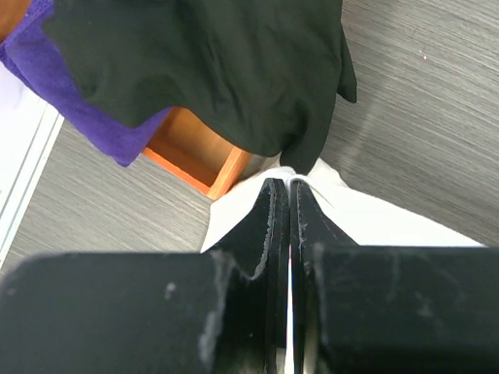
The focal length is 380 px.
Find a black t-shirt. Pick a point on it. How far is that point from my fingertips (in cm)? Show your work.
Where the fingertips would meet: pixel (288, 189), depth ≈ 14.9 cm
Black t-shirt: pixel (204, 10), depth ≈ 24.7 cm
Ahead = object depth - fingertip depth = 24.7 - 14.9 = 9.8 cm
Right of the fingertips ≈ -5.7 cm
Down from the fingertips ≈ -10.4 cm
Distance = √(ahead² + right² + down²) = √(9.8² + (-5.7)² + (-10.4)²) = 15.4 cm
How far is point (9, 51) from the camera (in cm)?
29.0
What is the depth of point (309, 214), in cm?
10.4
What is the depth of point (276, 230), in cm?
9.3
